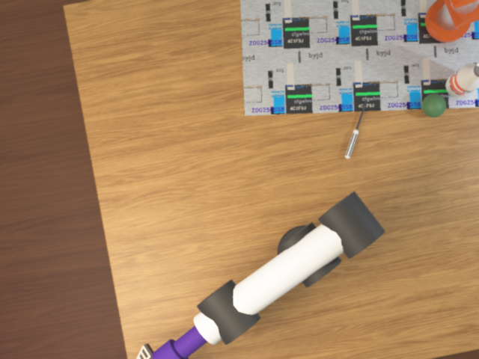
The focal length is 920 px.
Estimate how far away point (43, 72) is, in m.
3.014
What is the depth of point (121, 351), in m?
2.963
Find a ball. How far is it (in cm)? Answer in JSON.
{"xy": [433, 105], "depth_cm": 217.4}
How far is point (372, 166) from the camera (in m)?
2.225
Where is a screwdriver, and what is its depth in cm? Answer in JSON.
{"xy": [354, 136], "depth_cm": 221.5}
